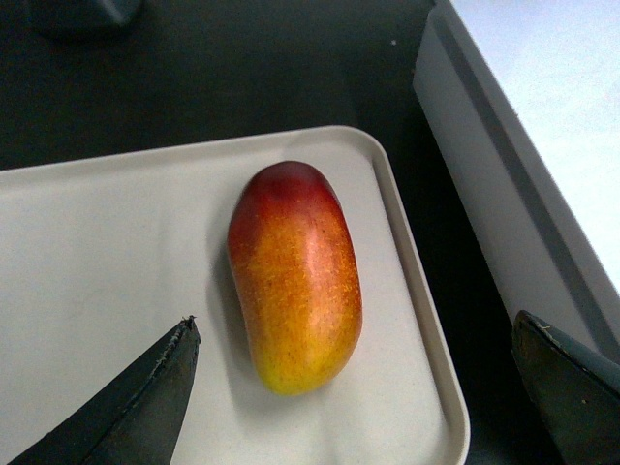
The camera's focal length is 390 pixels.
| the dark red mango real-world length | 10.7 cm |
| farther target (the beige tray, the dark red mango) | The beige tray |
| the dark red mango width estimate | 5.5 cm |
